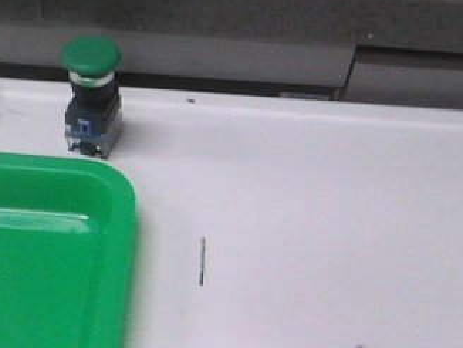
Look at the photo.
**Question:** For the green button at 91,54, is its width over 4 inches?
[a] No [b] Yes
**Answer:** [a]

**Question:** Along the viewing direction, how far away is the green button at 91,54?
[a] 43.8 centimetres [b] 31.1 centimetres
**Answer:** [a]

